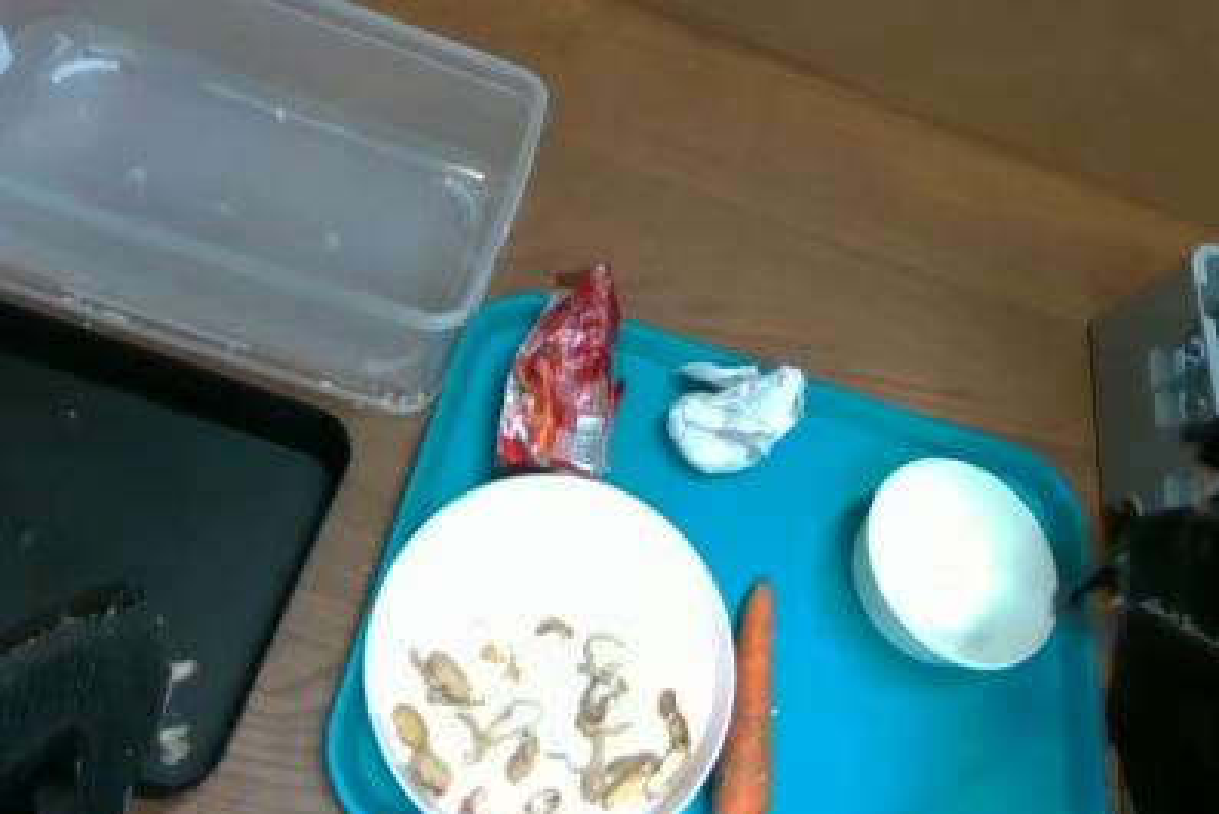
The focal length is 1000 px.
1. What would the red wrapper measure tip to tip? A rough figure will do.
around 12 centimeters
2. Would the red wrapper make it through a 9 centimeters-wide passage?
yes
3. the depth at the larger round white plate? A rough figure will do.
around 53 centimeters
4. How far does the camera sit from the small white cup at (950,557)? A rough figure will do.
around 57 centimeters
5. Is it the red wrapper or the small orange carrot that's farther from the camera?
the red wrapper
